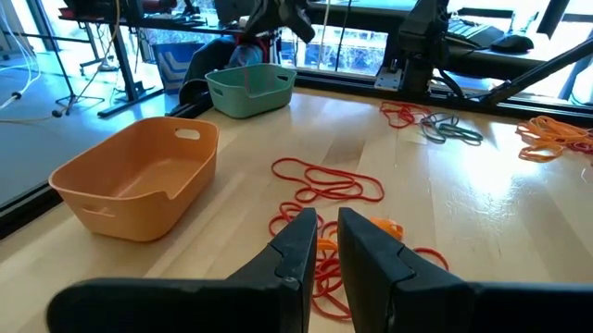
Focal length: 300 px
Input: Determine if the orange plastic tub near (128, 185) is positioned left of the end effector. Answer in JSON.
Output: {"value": true}
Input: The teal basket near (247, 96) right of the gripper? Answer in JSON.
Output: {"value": false}
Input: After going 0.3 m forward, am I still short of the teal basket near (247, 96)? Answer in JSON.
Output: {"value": true}
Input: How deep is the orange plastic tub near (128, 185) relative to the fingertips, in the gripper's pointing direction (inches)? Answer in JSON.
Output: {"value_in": 8.3}
